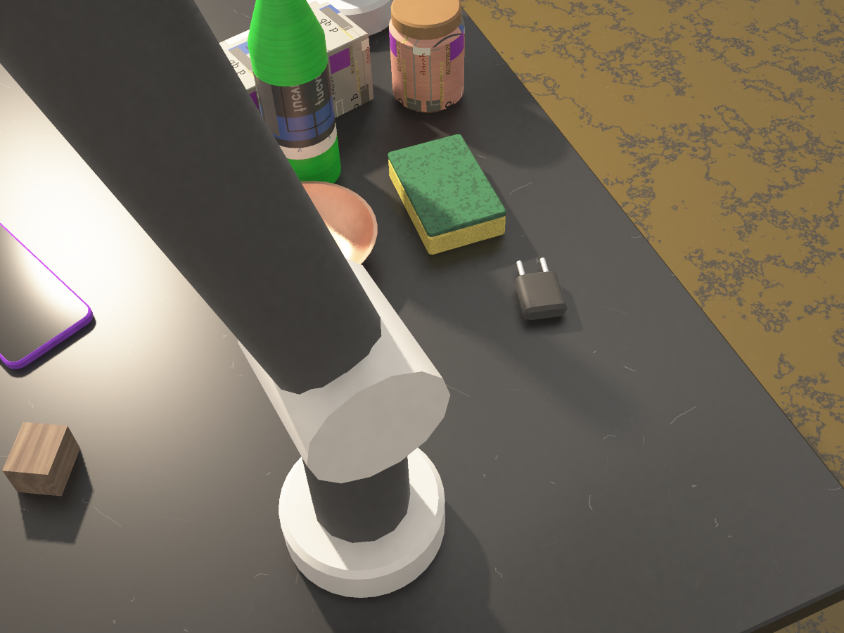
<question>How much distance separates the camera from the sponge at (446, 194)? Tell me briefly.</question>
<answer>Estimated at 80.2 centimetres.</answer>
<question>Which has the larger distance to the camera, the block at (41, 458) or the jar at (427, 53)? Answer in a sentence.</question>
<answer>The jar is the more distant one.</answer>
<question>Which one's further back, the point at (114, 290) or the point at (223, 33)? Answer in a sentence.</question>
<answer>I think the point at (223, 33).</answer>
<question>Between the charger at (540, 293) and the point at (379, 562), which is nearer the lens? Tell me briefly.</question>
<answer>The point at (379, 562), I think.</answer>
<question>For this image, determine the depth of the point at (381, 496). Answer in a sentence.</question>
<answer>The camera is 56.6 centimetres from the point at (381, 496).</answer>
